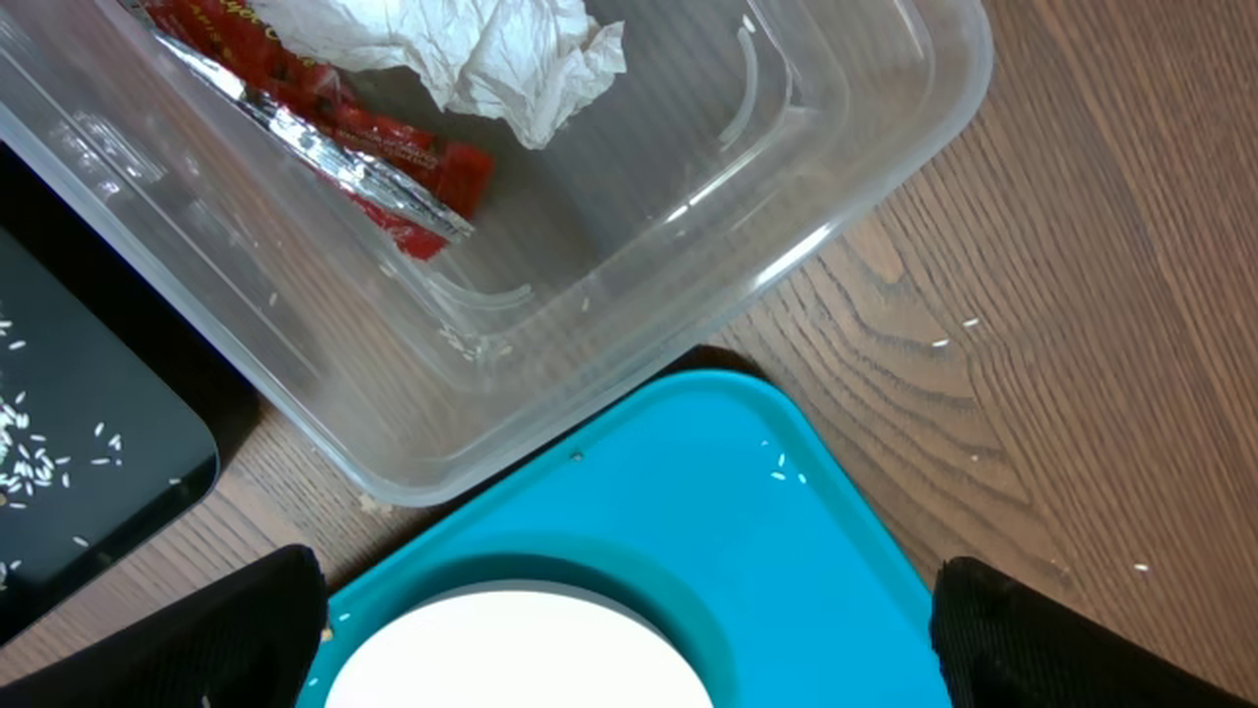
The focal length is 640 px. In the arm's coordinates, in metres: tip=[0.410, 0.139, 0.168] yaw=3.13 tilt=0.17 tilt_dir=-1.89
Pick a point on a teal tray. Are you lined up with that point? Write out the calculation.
Teal tray: pixel (692, 512)
Spot straight below the gripper: (609, 314)
Offset right in the picture ≈ 0.037 m
Offset up in the picture ≈ -0.092 m
Picture right, in the arm's axes = (cos(yaw), sin(yaw)) = (cos(3.13), sin(3.13)) = (-1.000, 0.012)
Picture up, in the arm's axes = (-sin(yaw), cos(yaw)) = (-0.012, -1.000)
Move = offset right × picture right + offset up × picture up = 0.037 × (-1.000, 0.012) + (-0.092) × (-0.012, -1.000) = (-0.036, 0.092) m
Target = tip + move = (0.410, 0.139) + (-0.036, 0.092) = (0.374, 0.231) m
Distance to move = √((-0.036)² + 0.092²) = 0.099 m
Lined up (within 0.02 m)? 0.099 ≥ 0.02, so no
